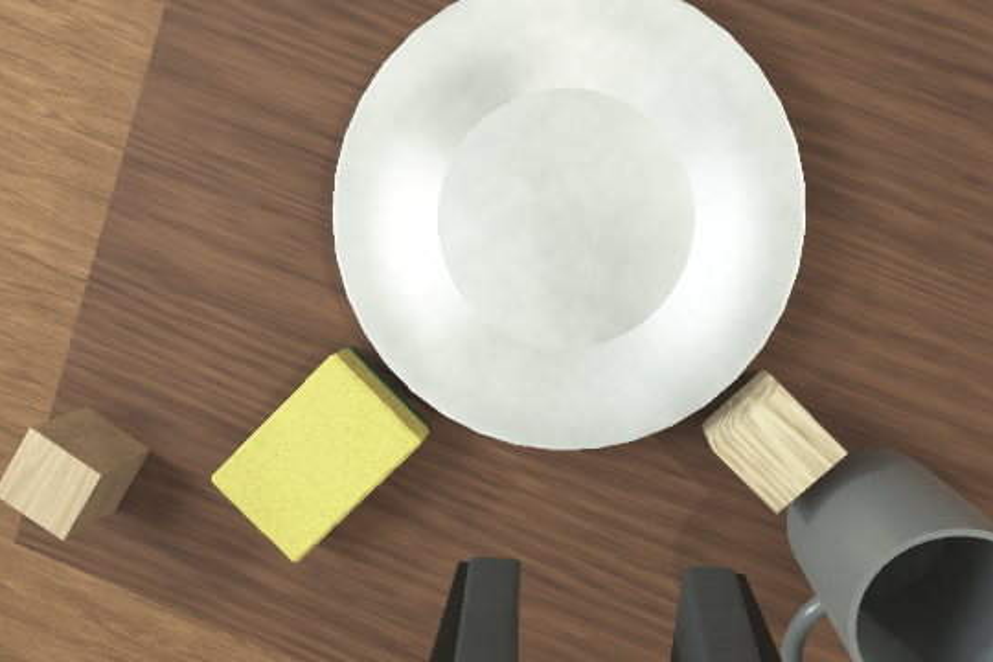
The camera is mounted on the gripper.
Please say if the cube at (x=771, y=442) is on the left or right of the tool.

Right.

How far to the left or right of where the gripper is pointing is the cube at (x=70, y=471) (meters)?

About 0.253 meters left.

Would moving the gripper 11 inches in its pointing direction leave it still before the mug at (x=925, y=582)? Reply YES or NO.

NO

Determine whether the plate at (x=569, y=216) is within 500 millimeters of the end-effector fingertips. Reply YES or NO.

YES

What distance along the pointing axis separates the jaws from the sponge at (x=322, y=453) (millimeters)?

Approximately 233 millimeters.

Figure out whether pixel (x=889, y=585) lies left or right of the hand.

Pretty sure it's right.

